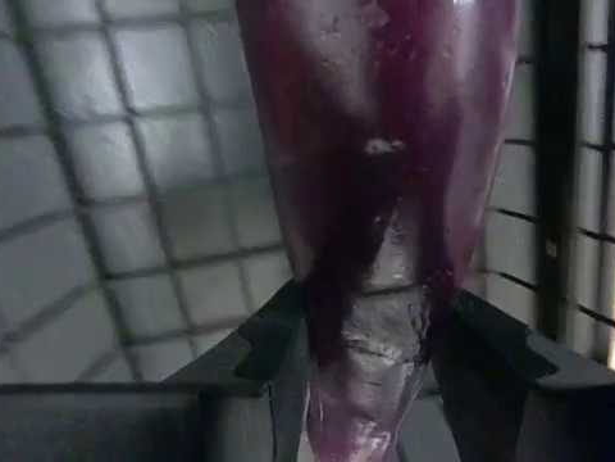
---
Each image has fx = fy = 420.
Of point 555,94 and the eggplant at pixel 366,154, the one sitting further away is point 555,94.
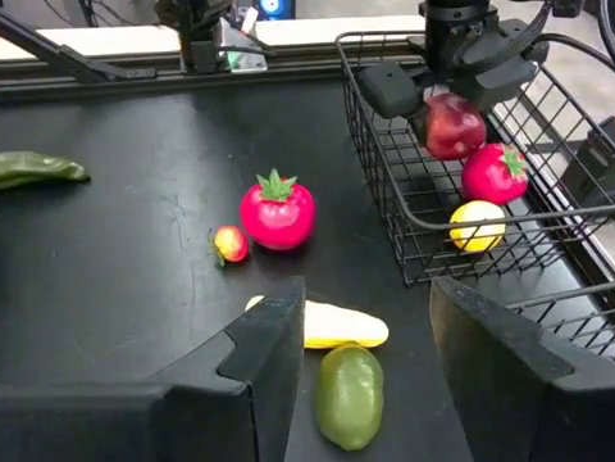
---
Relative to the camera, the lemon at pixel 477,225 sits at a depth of 328 mm.
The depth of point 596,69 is 2254 mm.
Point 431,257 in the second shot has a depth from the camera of 416 mm.
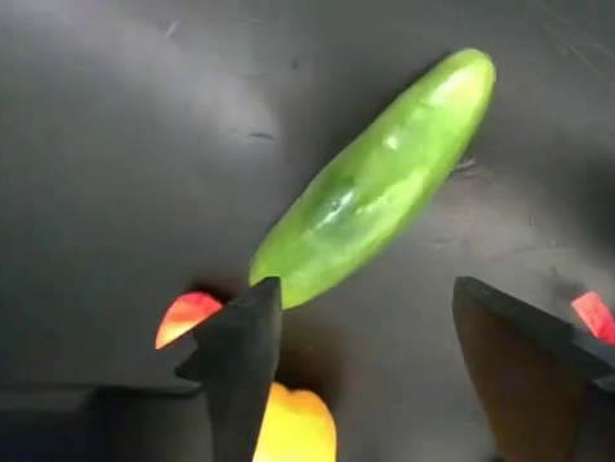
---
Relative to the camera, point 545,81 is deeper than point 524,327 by 123 mm.
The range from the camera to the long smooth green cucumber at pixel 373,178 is 185 mm.
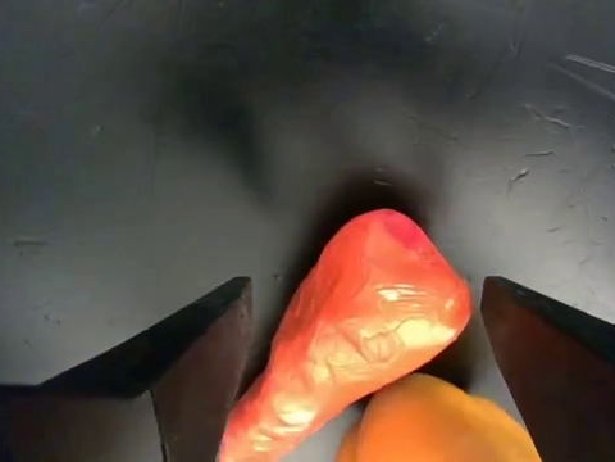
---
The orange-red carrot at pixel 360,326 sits 101 mm from the camera.
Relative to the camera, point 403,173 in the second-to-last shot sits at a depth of 185 mm.
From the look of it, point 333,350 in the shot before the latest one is 265 mm from the camera.
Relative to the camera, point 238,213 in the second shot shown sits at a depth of 452 mm.
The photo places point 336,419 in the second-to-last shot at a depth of 281 mm.
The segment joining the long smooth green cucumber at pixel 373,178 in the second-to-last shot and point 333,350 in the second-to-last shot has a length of 129 mm.
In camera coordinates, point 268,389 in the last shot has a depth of 123 mm.
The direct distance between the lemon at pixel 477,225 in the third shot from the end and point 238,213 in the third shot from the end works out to 245 mm.
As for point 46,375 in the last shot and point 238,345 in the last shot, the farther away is point 46,375 in the last shot.
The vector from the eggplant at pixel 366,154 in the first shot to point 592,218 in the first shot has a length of 146 mm.
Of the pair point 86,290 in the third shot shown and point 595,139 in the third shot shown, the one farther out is point 86,290 in the third shot shown.
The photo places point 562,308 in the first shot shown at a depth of 181 mm.
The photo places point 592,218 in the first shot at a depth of 162 mm.
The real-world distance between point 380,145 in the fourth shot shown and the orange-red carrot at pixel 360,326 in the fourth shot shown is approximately 50 mm.
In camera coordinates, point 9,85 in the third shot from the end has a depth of 555 mm.
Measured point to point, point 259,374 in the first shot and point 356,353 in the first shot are 30 mm apart.
